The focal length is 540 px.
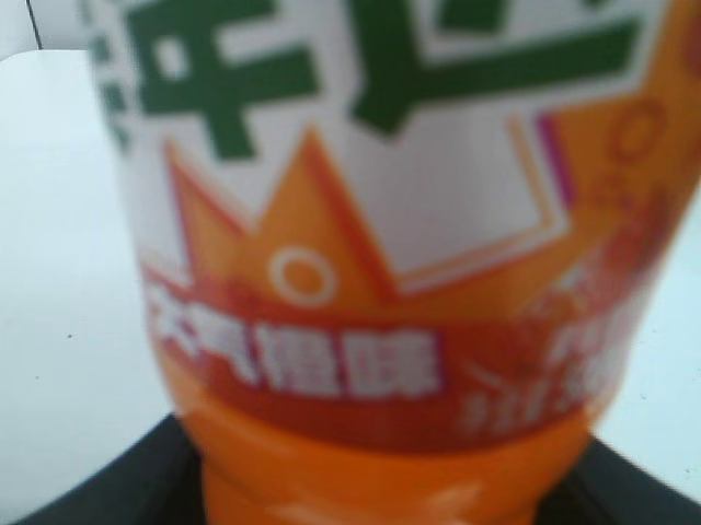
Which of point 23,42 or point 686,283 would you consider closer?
point 686,283

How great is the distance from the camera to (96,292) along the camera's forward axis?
215 millimetres

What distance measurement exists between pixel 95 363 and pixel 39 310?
0.134ft

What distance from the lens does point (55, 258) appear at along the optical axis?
23.3cm

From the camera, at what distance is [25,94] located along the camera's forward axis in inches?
15.65

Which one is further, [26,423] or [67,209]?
[67,209]

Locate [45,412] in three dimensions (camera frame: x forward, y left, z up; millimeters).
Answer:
(168, 94, -52)

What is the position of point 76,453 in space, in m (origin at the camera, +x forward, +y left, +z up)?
(0.156, 0.079, -0.060)

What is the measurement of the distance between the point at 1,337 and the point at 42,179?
0.408 ft

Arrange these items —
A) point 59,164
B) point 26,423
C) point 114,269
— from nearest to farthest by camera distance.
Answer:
point 26,423 → point 114,269 → point 59,164

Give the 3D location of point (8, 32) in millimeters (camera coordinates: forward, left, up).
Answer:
(526, 332, 206)

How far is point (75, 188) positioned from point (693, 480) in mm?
290

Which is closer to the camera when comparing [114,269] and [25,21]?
[114,269]

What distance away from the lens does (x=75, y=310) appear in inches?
8.13

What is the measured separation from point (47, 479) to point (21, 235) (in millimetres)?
136

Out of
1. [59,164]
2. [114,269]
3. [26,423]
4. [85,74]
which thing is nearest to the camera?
[26,423]

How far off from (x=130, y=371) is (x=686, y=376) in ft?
0.616

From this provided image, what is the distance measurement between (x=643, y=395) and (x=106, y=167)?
28.0 cm

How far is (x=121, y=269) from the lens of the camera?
0.746ft

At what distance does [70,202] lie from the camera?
10.69 inches

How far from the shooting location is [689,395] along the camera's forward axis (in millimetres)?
178

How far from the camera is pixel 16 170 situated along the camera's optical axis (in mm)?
299

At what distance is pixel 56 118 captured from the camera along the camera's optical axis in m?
0.360
